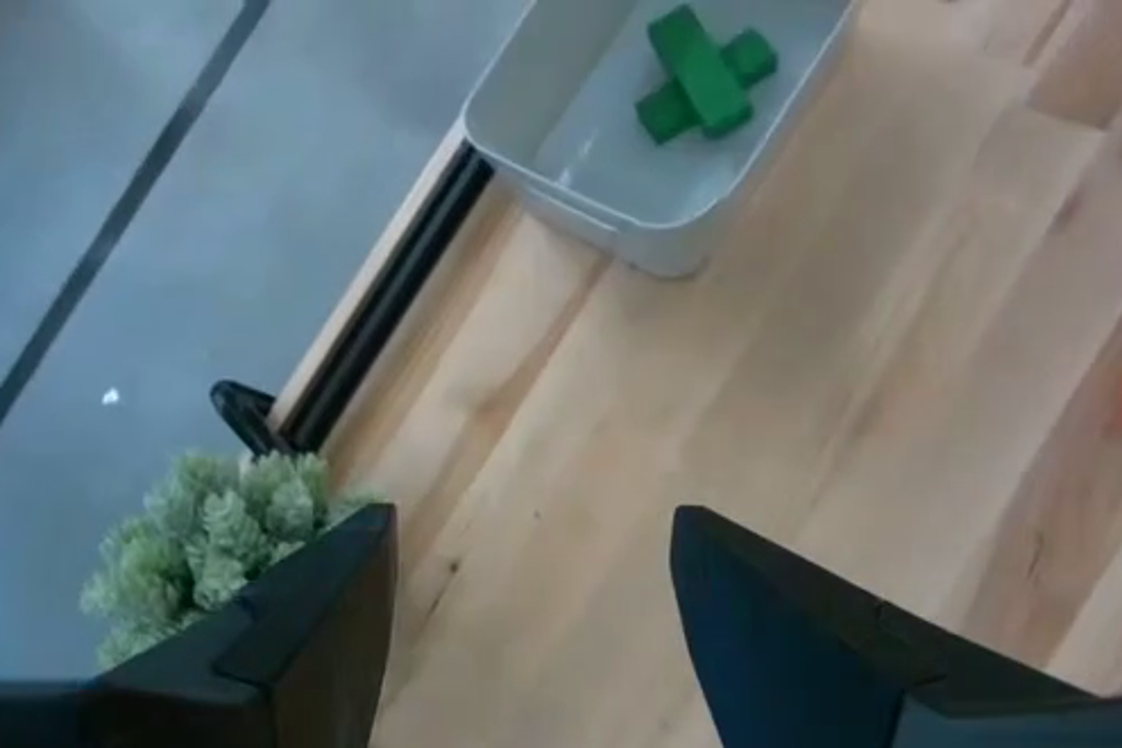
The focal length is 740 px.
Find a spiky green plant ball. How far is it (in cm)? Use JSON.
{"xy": [236, 511], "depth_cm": 30.5}
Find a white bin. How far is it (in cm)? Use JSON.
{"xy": [640, 196], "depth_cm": 41.3}
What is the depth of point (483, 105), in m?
0.38
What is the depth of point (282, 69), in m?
1.63
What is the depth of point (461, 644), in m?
0.39
